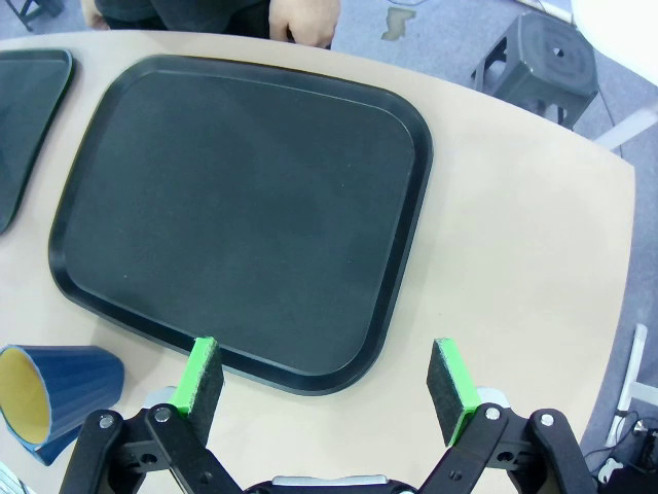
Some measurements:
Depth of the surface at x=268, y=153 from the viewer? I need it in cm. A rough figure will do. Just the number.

32

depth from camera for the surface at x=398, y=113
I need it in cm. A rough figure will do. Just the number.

31

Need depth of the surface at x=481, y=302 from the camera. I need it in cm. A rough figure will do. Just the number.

30

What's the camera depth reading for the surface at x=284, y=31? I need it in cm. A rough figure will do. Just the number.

39

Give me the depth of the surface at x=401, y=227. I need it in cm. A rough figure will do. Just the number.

30

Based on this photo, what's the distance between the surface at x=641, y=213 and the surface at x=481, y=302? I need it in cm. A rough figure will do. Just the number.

143

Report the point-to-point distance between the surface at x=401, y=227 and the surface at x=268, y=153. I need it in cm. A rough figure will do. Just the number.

13

